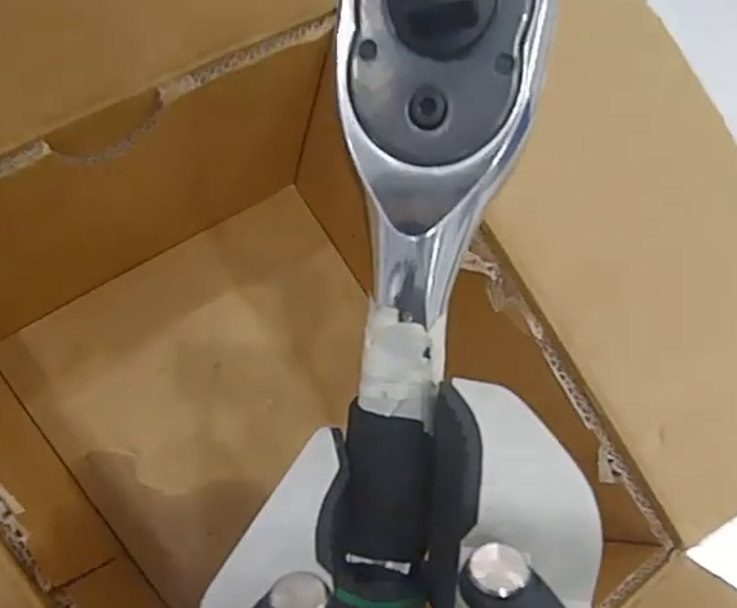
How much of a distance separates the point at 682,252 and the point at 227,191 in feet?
0.835

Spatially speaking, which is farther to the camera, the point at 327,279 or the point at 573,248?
the point at 327,279

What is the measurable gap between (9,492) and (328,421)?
0.667 feet

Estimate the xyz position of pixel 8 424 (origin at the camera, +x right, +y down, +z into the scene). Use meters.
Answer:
(-0.173, 0.059, 0.306)

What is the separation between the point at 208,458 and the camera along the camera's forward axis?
0.385 metres

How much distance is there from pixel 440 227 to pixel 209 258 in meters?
0.334

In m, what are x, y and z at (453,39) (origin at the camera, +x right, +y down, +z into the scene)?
(0.012, -0.038, 0.097)

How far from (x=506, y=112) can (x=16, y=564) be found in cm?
21.8

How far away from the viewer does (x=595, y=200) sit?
0.291 meters

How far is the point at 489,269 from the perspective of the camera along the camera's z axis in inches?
11.76

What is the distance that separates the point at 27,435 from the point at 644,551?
316mm

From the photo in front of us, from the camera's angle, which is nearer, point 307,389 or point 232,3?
point 232,3

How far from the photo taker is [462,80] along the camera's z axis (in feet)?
0.323

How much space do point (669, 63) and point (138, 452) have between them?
1.167 feet

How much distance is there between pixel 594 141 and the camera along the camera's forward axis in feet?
0.968

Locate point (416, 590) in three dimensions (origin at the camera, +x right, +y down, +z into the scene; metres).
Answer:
(0.009, 0.056, 0.114)

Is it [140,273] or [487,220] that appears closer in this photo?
[487,220]

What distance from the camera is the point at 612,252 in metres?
0.288

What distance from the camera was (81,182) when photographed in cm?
29.4

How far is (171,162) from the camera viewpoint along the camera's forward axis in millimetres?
323

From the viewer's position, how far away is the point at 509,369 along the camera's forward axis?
33.2 cm
